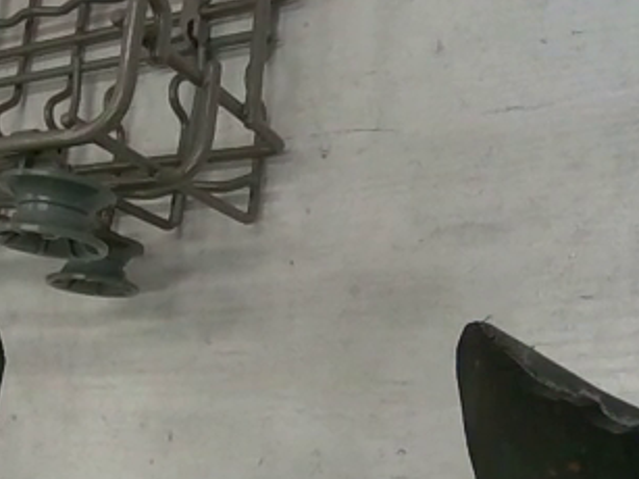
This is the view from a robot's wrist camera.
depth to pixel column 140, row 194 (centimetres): 27.6
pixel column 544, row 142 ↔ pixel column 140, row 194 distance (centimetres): 13.1
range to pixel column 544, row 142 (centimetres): 23.9
